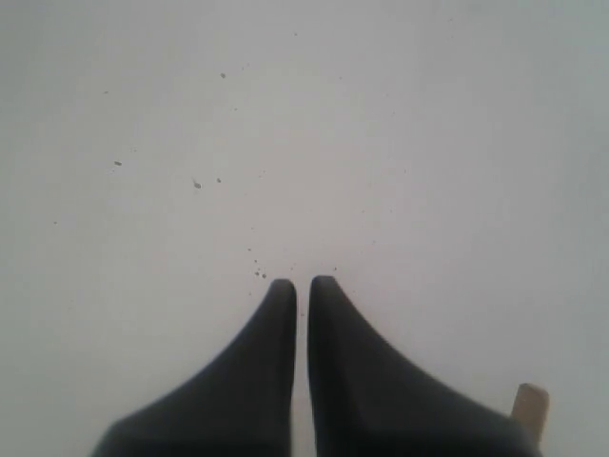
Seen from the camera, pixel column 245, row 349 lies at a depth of 0.080 m.
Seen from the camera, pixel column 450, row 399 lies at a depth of 0.065 m.
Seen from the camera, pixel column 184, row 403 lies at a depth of 0.064 m.
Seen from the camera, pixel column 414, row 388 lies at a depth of 0.067 m.
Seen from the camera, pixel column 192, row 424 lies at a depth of 0.055 m.
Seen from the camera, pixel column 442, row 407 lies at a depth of 0.061 m.
